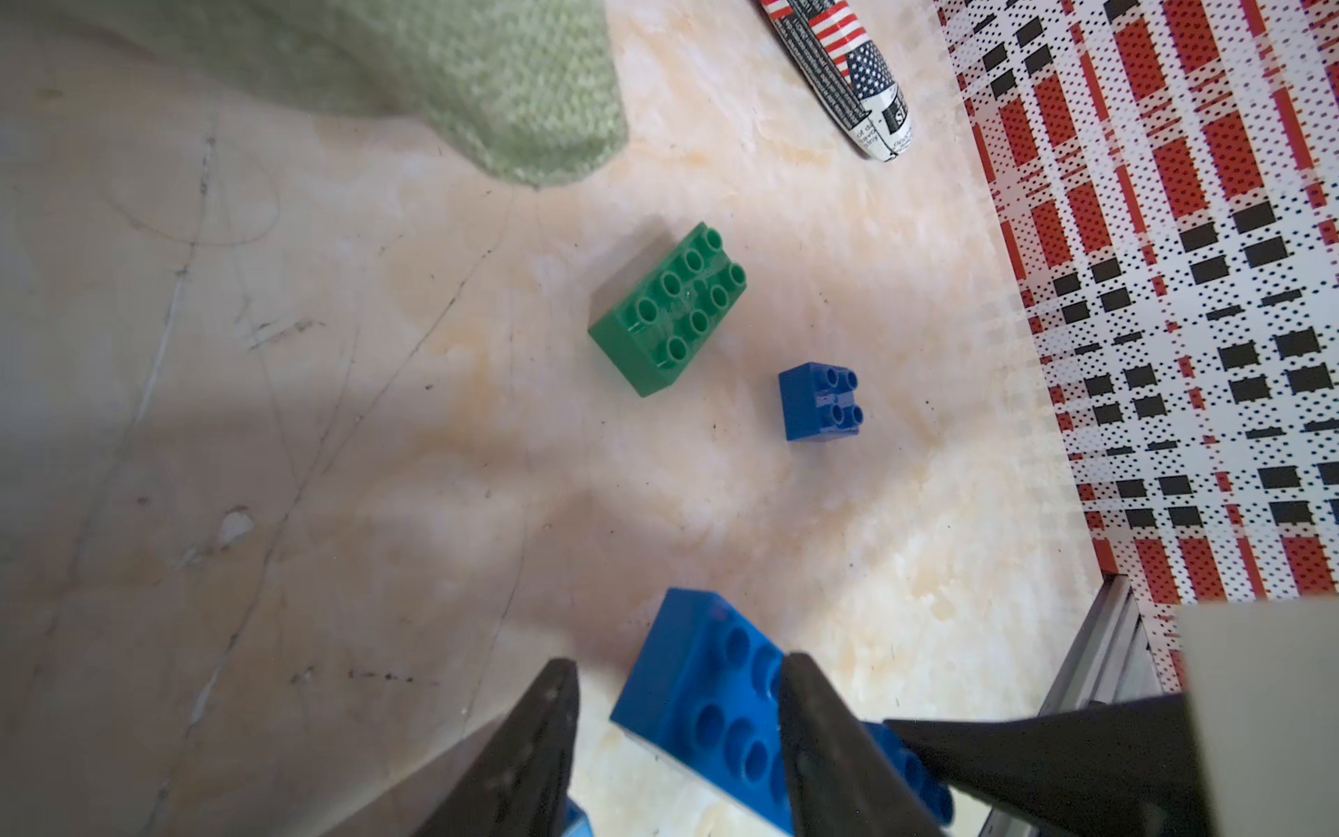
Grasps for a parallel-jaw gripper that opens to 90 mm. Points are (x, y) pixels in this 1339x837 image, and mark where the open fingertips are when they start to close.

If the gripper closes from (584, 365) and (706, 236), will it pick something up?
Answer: Yes

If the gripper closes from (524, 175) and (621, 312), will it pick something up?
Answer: No

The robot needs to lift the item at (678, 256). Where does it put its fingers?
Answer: [[623, 252], [708, 365]]

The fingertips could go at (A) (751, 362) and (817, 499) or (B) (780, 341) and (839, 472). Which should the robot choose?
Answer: B

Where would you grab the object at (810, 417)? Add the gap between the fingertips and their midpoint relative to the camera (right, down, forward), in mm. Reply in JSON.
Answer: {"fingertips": [[799, 467], [819, 352]], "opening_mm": 62, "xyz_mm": [66, -3, 230]}

